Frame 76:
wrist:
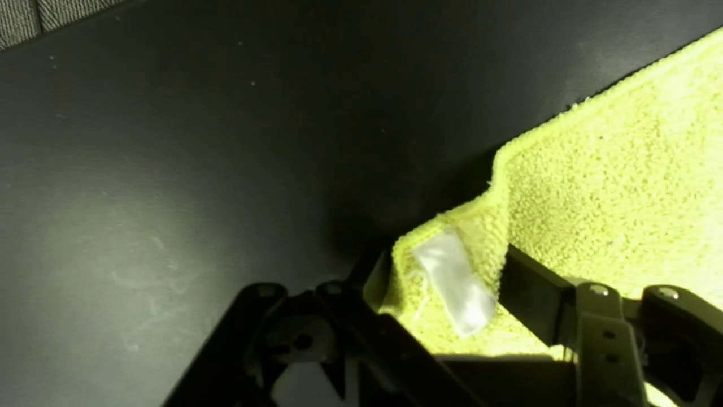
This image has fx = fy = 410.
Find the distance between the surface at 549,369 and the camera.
Around 9.3 centimeters.

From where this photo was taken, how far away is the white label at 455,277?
Around 15.0 centimeters.

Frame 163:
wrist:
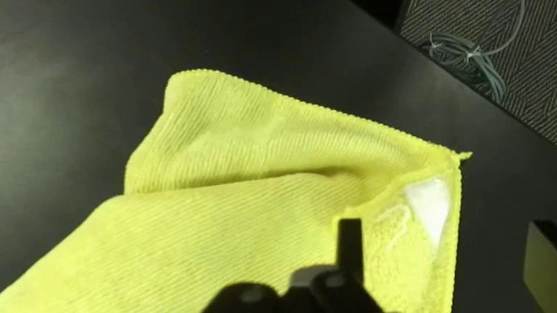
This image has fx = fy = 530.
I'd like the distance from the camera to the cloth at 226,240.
Around 21.4 centimeters.

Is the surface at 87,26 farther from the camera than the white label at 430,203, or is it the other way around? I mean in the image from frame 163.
The surface at 87,26.

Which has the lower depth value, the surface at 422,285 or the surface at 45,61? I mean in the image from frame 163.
The surface at 422,285.

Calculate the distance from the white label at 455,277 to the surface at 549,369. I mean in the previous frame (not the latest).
Around 5.9 centimeters.

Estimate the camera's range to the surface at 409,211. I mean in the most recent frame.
Around 22.3 centimeters.

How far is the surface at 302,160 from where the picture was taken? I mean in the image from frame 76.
Around 15.5 centimeters.

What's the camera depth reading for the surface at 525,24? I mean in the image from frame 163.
Around 106.0 centimeters.

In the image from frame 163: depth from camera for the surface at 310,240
Around 22.6 centimeters.

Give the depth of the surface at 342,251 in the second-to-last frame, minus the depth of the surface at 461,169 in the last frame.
-9.1 centimeters.

